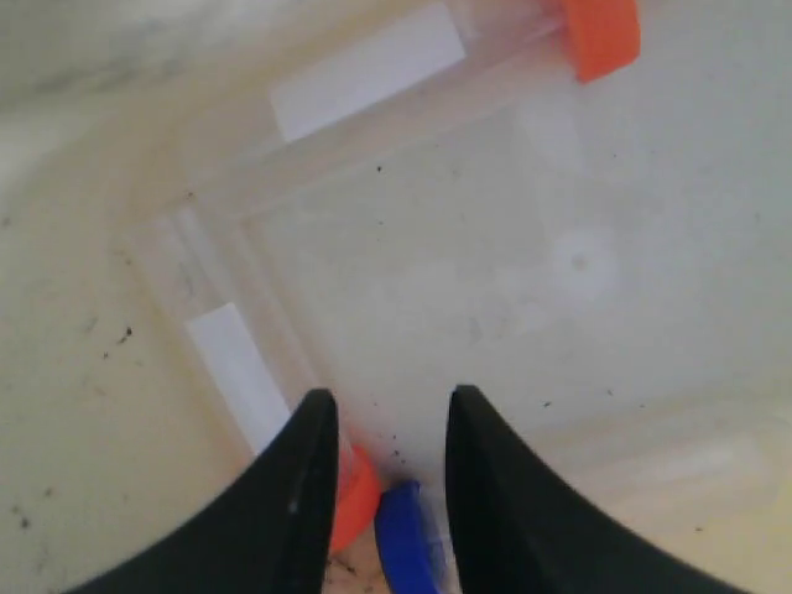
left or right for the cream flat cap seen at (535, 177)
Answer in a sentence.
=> The camera can't see the cream flat cap from here.
So how far away from us is the blue cap seen at (402, 551) in this picture (centimeters)? Answer in a sentence.
=> I'd estimate 16.9 centimeters.
